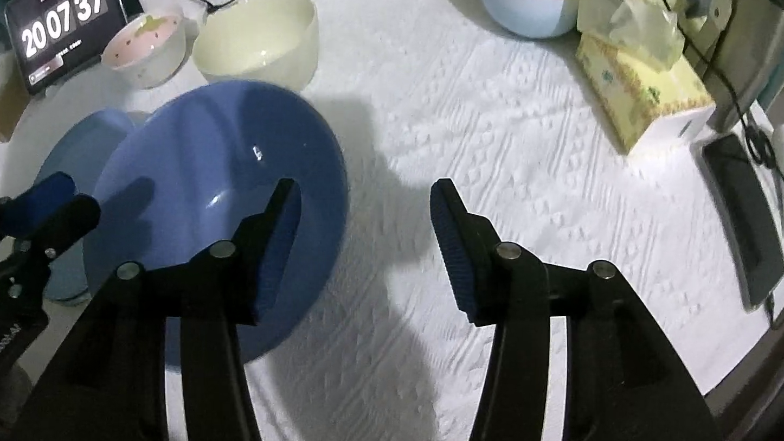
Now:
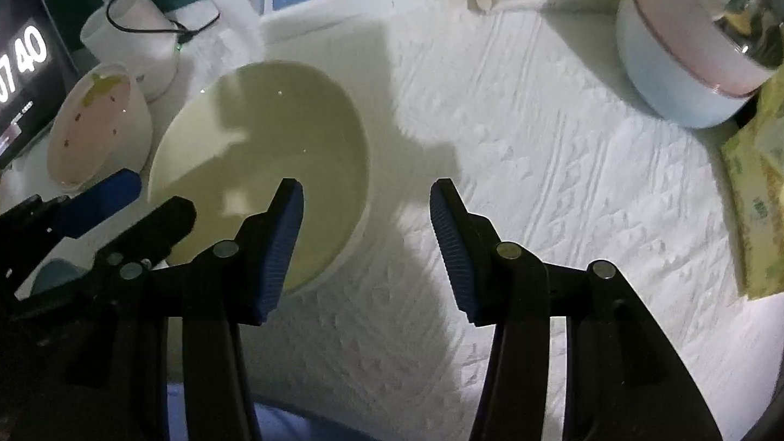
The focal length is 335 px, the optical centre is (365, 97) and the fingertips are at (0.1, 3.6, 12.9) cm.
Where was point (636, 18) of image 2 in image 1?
out of view
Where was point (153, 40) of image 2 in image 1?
[192, 5]
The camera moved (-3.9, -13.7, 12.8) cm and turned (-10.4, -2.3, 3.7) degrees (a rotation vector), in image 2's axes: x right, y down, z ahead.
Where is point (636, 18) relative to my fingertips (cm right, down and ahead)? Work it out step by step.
In image 1: out of view, so can't triangulate
Depth: about 13.8 cm
Right of the camera: about 15.2 cm
Down from the camera: about -4.4 cm
Offset = (right, down, depth) - fingertips = (15.2, -4.4, 13.8) - (0.1, 3.6, 12.9) = (15.1, -8.0, 0.9) cm
Between the fingers? no
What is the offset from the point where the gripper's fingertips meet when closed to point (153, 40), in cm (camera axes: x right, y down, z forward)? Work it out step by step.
In image 1: (192, 5)
Lens distortion: too large to triangulate
Depth: about 27.4 cm
Right of the camera: about -20.5 cm
Down from the camera: about -5.5 cm
Offset = (right, down, depth) - fingertips = (-20.5, -5.5, 27.4) - (0.1, 3.6, 12.9) = (-20.6, -9.1, 14.5) cm
Between the fingers? no
